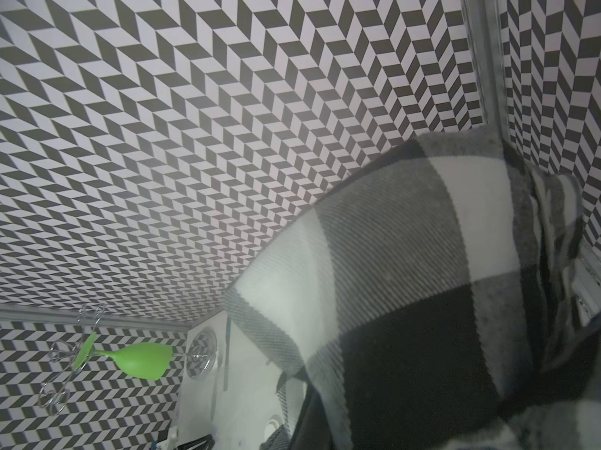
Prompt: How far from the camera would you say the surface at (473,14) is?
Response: 320 millimetres.

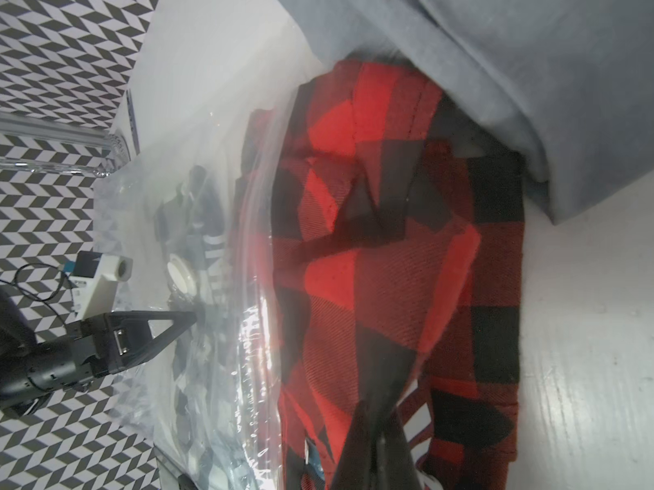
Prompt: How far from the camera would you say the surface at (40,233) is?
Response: 608 millimetres.

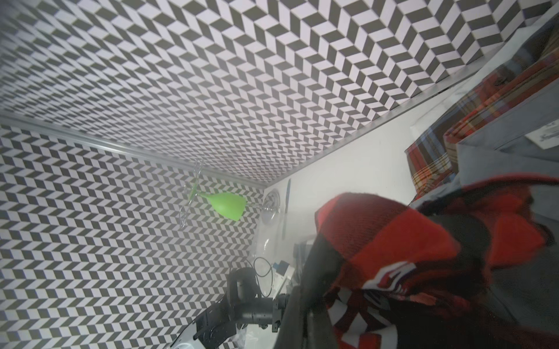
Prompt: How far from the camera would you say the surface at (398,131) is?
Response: 410 millimetres.

